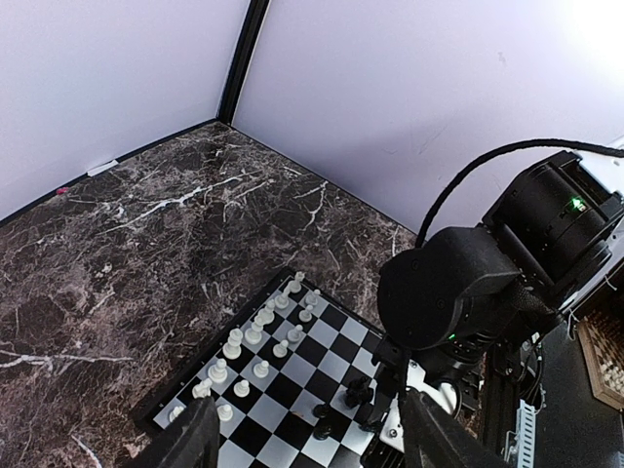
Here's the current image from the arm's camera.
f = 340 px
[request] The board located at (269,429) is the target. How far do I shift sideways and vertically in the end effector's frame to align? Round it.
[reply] Move the gripper 4 cm left and 20 cm down.
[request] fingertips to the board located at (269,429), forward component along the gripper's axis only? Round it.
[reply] Still 12 cm.
